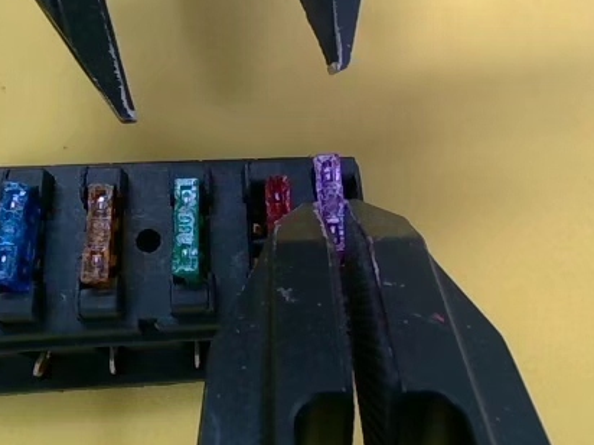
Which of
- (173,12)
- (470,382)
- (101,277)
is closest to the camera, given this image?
(470,382)

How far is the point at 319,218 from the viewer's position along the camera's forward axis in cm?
9.1

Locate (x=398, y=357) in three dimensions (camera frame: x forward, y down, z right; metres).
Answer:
(0.063, 0.015, 0.011)

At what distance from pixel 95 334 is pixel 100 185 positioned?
0.029 meters

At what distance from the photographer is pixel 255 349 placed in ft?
0.214

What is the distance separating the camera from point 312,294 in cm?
6.9

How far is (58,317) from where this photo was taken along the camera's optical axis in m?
0.109

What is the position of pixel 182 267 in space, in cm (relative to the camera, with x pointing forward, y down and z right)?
(10.5, 0.8, -2.1)

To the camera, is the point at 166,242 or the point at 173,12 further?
the point at 173,12

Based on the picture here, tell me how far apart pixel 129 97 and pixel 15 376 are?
0.064 metres

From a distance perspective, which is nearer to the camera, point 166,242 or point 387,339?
point 387,339

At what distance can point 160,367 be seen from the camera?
0.124m

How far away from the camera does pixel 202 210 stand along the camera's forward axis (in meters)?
0.113

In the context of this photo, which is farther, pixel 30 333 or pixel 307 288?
pixel 30 333

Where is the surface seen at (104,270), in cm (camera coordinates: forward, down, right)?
(10.5, 0.9, -3.6)

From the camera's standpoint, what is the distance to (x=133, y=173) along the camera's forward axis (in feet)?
0.388

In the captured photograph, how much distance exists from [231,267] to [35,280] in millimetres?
38

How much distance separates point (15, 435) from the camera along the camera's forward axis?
0.130m

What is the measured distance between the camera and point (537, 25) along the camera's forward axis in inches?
7.04

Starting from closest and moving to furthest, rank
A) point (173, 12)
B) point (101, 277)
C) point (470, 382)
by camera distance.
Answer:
point (470, 382), point (101, 277), point (173, 12)

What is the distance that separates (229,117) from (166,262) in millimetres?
60

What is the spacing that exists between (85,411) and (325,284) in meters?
0.088

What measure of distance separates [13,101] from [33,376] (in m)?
0.078
